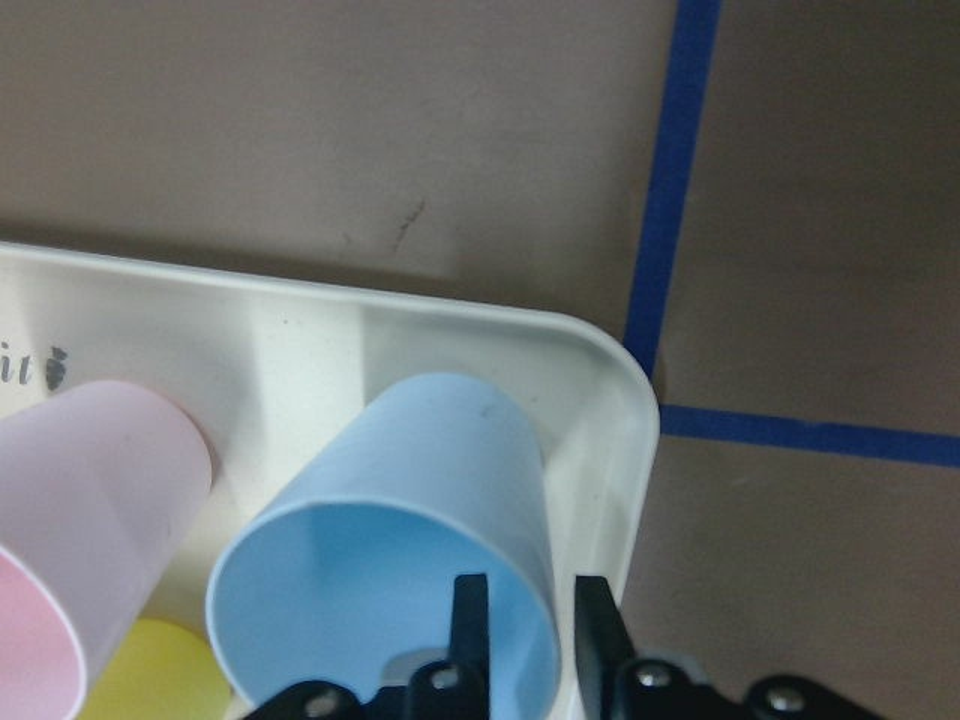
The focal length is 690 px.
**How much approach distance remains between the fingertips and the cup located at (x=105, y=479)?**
About 23 millimetres along the axis.

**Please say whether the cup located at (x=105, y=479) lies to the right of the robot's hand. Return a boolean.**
false

